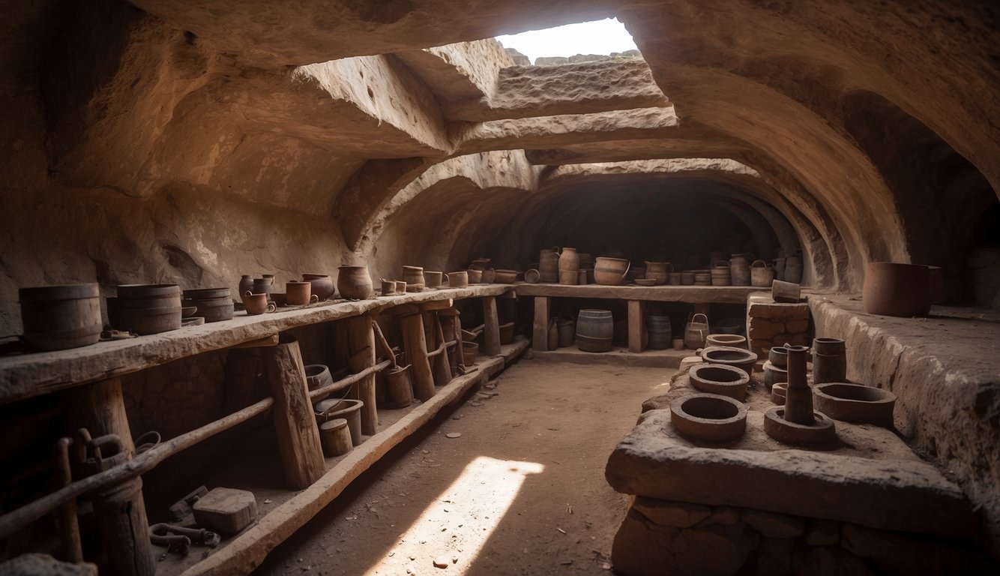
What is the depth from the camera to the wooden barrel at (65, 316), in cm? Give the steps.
Edge pixels: (21, 316), (102, 316)
Actual span parallel to the image plane ≈ 34.7 cm
Apparent span = 102 - 21 = 81 px
Focal length ≈ 500 px
Distance from the camera = focal length × actual span / apparent span = 500 × 34.7 / 81 = 214.2 cm
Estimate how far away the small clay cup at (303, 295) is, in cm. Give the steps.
Edge pixels: (285, 297), (318, 297)
Actual span parallel to the image plane ≈ 25.6 cm
Apparent span = 318 - 285 = 33 px
Distance from the camera = focal length × actual span / apparent span = 500 × 25.6 / 33 = 387.9 cm
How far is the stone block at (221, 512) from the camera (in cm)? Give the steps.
Edge pixels: (192, 511), (258, 511)
Actual span parallel to the image plane ≈ 35.4 cm
Apparent span = 258 - 192 = 66 px
Distance from the camera = focal length × actual span / apparent span = 500 × 35.4 / 66 = 268.2 cm
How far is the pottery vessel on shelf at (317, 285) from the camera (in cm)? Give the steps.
Edge pixels: (301, 280), (332, 280)
Actual span parallel to the image plane ≈ 26.2 cm
Apparent span = 332 - 301 = 31 px
Distance from the camera = focal length × actual span / apparent span = 500 × 26.2 / 31 = 422.6 cm
